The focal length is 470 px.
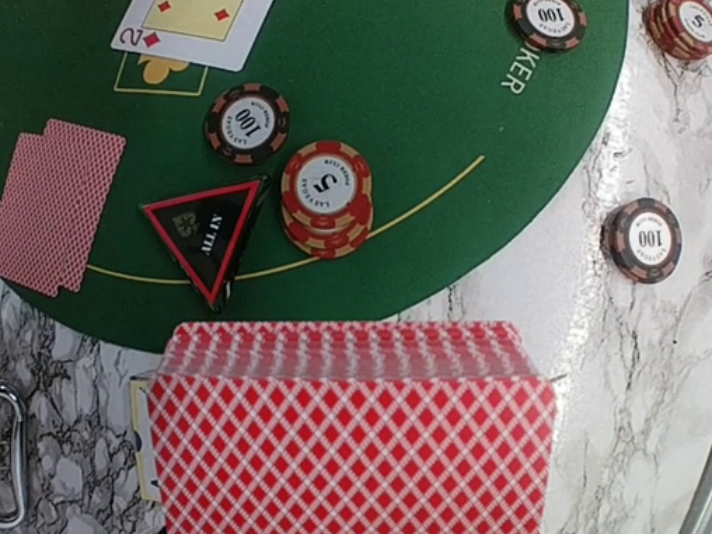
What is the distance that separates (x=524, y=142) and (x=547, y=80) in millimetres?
37

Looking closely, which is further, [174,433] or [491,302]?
[491,302]

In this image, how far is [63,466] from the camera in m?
0.229

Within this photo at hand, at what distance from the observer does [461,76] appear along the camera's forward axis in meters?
0.216

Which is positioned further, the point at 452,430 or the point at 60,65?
the point at 60,65

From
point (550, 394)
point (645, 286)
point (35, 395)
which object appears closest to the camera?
point (550, 394)

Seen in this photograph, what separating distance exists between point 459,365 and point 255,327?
34mm

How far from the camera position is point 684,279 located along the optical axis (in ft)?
0.679

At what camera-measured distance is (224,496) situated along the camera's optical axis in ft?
0.216

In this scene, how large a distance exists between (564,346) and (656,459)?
9.0 cm

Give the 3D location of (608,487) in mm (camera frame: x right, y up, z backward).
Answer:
(135, -114, -207)

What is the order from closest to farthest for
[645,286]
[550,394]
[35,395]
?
[550,394] < [645,286] < [35,395]

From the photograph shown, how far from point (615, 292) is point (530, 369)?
6.99 inches

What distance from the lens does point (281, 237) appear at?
0.721ft

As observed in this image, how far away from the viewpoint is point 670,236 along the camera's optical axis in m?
0.199

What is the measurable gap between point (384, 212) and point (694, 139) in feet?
0.584

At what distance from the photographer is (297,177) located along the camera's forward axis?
207mm

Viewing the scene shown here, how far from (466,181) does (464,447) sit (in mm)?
169

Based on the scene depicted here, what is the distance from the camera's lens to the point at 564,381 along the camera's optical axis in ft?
0.692

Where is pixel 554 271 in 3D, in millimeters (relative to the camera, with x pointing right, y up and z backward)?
(95, -1, -213)

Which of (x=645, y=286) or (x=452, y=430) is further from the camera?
(x=645, y=286)

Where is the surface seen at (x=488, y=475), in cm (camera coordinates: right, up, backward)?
(2.0, -3.0, -6.3)

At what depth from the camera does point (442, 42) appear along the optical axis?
21.7 centimetres
